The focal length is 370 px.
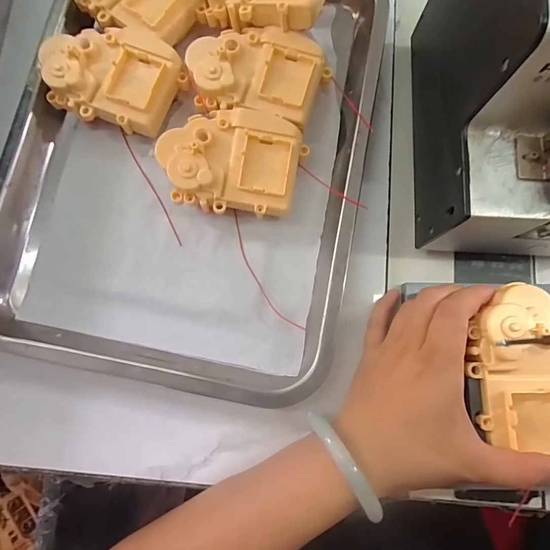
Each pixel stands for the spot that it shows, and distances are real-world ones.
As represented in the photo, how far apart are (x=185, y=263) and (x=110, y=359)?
8.3 centimetres

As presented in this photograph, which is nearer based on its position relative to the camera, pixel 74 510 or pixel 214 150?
pixel 214 150

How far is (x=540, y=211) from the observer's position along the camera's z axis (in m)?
0.202

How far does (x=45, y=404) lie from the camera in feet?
0.874

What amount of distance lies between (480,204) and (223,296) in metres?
0.173

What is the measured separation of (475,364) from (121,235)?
25.5 cm

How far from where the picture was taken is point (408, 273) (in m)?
0.275

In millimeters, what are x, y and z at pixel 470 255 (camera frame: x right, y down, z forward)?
(148, -15, 279)

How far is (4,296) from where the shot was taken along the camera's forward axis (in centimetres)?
25.9

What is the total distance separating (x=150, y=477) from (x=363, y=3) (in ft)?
1.306

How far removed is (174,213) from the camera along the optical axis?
278 millimetres

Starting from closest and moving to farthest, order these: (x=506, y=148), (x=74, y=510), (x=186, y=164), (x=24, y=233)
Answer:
(x=506, y=148)
(x=186, y=164)
(x=24, y=233)
(x=74, y=510)

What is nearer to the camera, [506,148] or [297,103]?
[506,148]

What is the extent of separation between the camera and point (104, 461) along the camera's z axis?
0.260 m

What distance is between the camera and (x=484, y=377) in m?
0.208

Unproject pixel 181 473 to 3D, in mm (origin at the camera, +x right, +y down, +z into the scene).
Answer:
(-64, 135, 249)

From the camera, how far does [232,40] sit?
0.269m

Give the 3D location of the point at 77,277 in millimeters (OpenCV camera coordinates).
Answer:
(-146, 2, 271)

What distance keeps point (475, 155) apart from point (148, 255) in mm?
226

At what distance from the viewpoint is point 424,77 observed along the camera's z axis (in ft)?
0.943

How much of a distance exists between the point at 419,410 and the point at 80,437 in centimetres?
23.1

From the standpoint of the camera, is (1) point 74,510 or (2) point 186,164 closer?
(2) point 186,164

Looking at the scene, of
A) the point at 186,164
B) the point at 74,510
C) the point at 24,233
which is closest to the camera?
the point at 186,164
